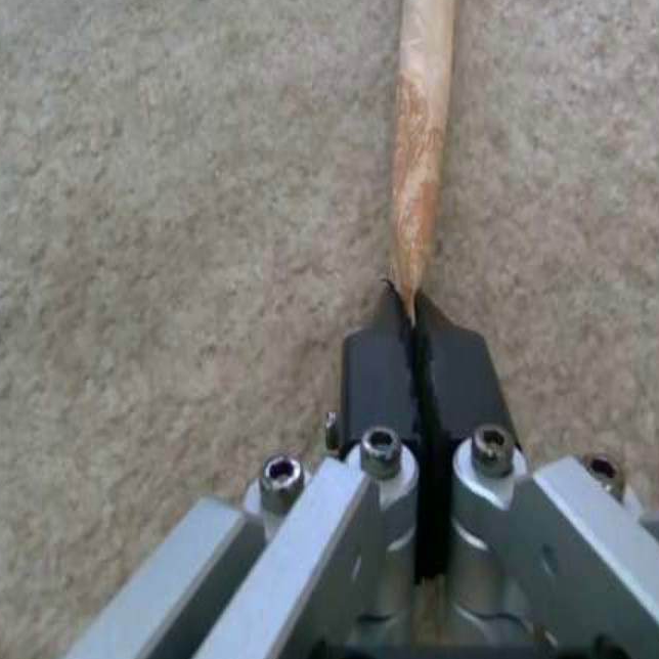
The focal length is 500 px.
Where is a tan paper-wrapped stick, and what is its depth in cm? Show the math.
Position in the image: (421, 93)
Endpoints: (395, 134), (443, 137)
Size in pixels = √((443 − 395)² + (137 − 134)²) = 48 px
Physical size ≈ 1.4 cm
Depth = focal length × physical size / size in pixels = 500 × 1.4 / 48 = 14.6 cm
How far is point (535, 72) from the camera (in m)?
0.159
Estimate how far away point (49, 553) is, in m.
0.109
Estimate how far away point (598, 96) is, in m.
0.151
